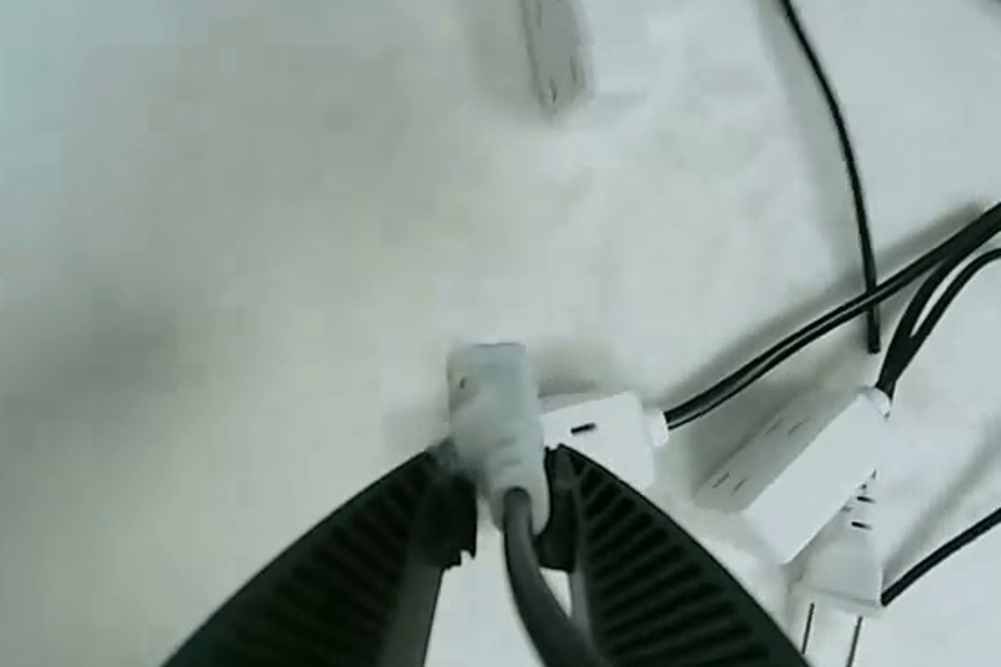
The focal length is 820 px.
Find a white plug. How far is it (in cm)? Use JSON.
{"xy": [798, 472], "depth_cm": 21.6}
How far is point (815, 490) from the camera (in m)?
0.22
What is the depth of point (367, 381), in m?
0.21
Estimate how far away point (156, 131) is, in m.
0.21
